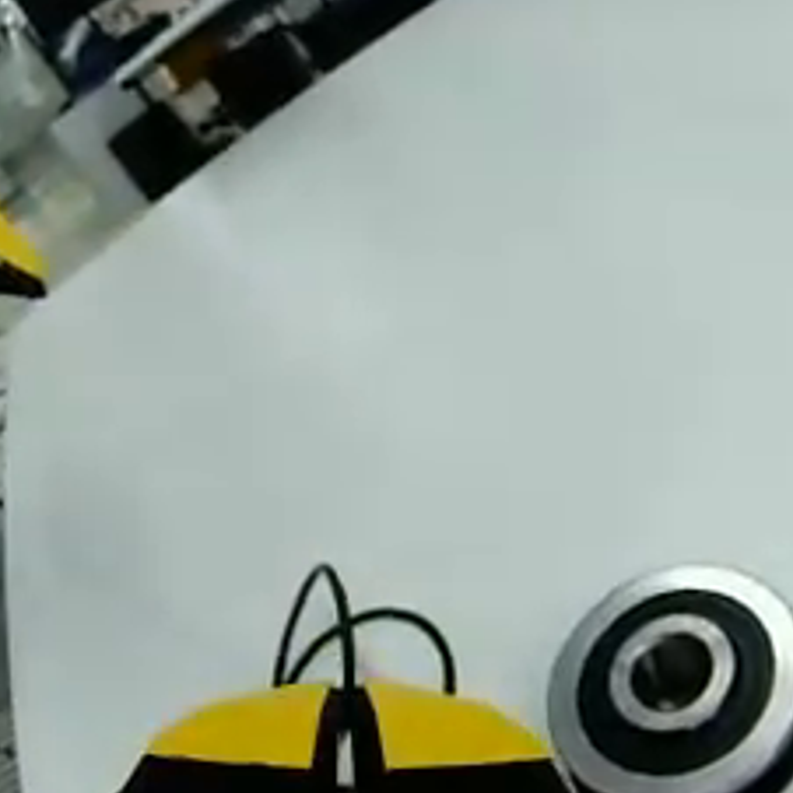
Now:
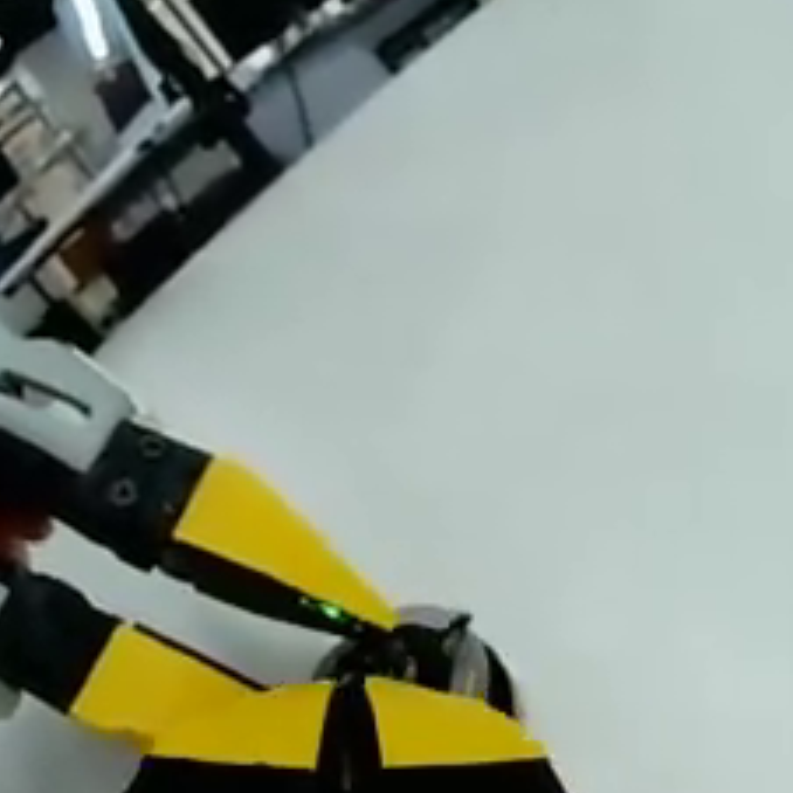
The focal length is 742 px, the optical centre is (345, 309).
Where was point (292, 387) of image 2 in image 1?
[477, 236]
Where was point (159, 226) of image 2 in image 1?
[265, 42]
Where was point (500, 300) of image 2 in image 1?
[744, 184]
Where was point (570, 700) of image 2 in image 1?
out of view
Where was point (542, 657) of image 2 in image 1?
out of view
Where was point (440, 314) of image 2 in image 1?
[669, 184]
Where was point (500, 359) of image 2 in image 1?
[754, 255]
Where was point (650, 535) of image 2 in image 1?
out of view
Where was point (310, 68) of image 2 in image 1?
out of view
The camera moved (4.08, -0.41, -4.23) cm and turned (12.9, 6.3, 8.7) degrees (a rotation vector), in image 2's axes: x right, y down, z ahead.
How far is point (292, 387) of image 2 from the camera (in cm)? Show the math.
In image 1: (477, 236)
Lens distortion: small
With the camera's turn undone = (477, 236) rotated by (-12.9, -6.3, -8.7) degrees = (394, 390)
Parallax in x = 394 - 292 = 102 px
Pixels from centre = 394 - 345 = 49 px
Depth = (focal length × move right - pixels from centre × move ahead) / parallax = (742 × 4.08 - 49 × (-4.23)) / 102 = (3027.36 - (-207.27)) / 102 = 3234.63 / 102 = 31.7 cm
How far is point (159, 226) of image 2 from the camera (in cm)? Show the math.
In image 1: (265, 42)
Lens distortion: too large to triangulate
Estimated depth ≈ 307.0 cm
